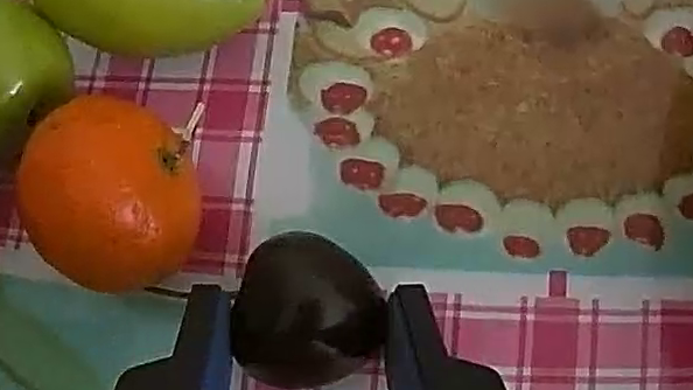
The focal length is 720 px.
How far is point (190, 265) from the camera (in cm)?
14.2
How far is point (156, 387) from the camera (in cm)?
9.2
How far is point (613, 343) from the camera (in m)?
0.123
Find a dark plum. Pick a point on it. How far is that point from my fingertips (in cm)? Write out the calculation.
Where the fingertips would meet: at (305, 319), depth ≈ 12.9 cm
Dark plum: at (305, 314), depth ≈ 11.5 cm
Ahead = object depth - fingertip depth = 11.5 - 12.9 = -1.4 cm
Right of the fingertips ≈ 0.0 cm
Down from the fingertips ≈ -0.5 cm
Distance = sqrt(ahead^2 + right^2 + down^2) = sqrt((-1.4)^2 + 0.0^2 + (-0.5)^2) = 1.5 cm
